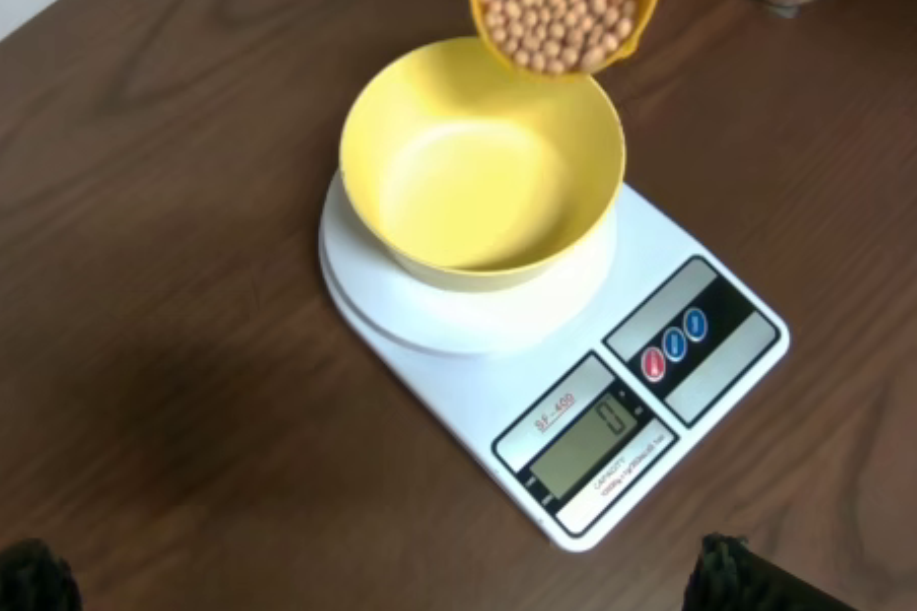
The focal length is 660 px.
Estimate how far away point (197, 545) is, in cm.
31.3
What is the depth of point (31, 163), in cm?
40.1
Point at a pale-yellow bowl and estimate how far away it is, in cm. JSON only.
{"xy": [481, 151], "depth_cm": 32.3}
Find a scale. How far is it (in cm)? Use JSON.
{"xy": [579, 370], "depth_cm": 30.4}
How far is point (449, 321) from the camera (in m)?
0.303
